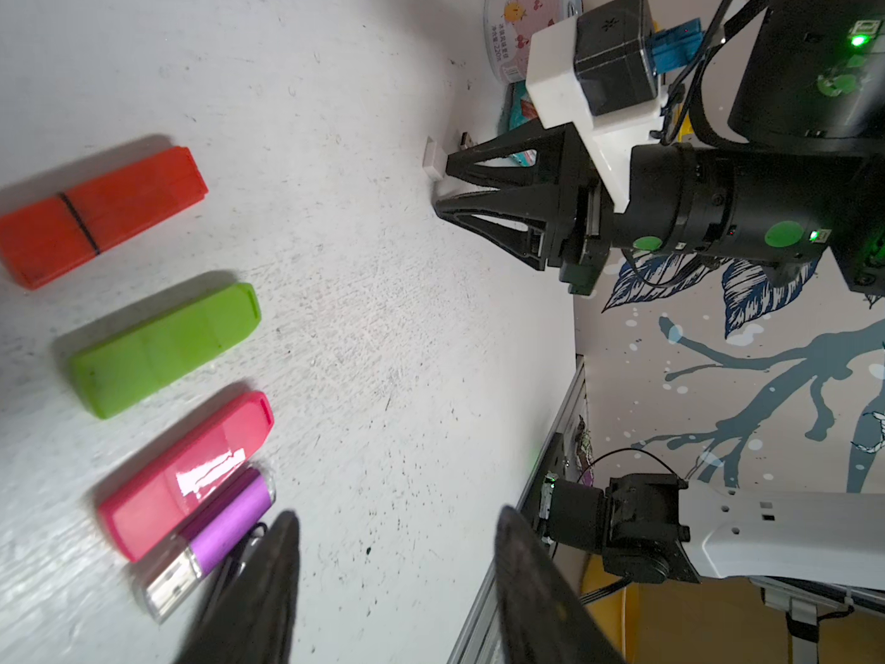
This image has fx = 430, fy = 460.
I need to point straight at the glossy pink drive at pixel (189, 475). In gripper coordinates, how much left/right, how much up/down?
left: 65 millimetres, down: 23 millimetres
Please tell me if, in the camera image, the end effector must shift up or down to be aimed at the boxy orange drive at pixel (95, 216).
up
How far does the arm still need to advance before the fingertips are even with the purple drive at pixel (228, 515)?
35 millimetres
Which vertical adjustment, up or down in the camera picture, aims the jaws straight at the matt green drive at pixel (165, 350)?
up
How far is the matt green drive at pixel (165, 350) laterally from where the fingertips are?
left: 69 millimetres
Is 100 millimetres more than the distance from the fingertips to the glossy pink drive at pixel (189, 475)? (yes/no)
yes
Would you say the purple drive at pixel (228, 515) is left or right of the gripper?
left
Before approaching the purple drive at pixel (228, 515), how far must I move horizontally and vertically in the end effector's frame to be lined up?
left: 58 millimetres, down: 45 millimetres
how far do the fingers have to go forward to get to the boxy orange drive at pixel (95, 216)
44 millimetres
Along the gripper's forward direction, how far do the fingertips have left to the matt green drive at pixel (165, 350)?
43 millimetres
